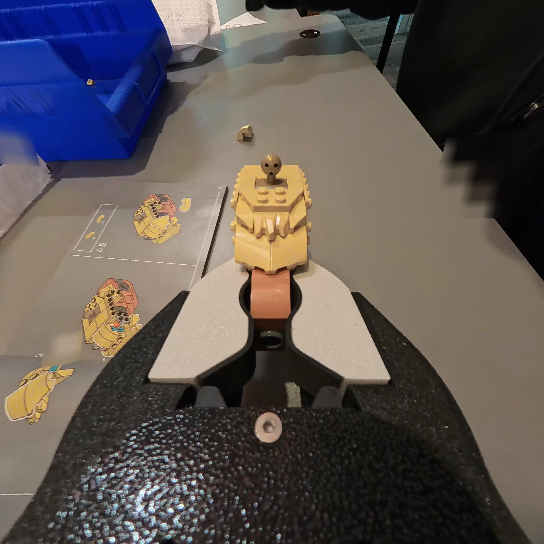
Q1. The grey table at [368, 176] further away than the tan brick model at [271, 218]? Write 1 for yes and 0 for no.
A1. 1

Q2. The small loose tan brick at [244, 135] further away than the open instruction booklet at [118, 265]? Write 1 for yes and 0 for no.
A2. 1

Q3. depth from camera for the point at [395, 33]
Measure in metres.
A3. About 2.143 metres

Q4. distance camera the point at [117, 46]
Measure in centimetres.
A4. About 31.6 centimetres

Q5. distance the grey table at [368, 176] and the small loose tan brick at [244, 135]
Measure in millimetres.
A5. About 148 millimetres

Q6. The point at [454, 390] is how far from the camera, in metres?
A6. About 0.140 metres

